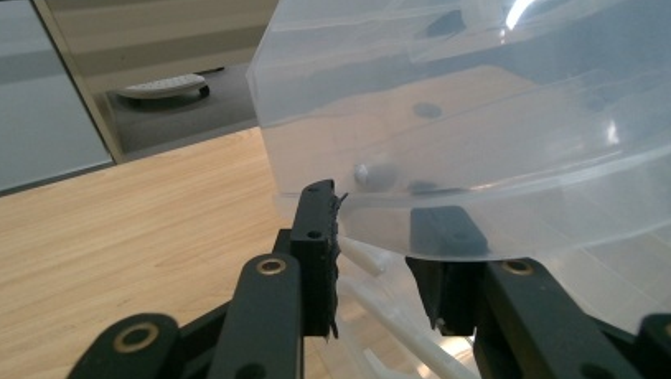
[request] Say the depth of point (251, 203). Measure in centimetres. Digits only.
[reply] 38
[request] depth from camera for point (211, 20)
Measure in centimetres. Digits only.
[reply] 123
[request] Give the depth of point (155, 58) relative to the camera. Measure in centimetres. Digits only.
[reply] 121
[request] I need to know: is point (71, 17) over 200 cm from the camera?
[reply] No
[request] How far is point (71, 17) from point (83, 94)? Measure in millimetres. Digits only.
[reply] 231
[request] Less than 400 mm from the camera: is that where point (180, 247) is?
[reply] Yes
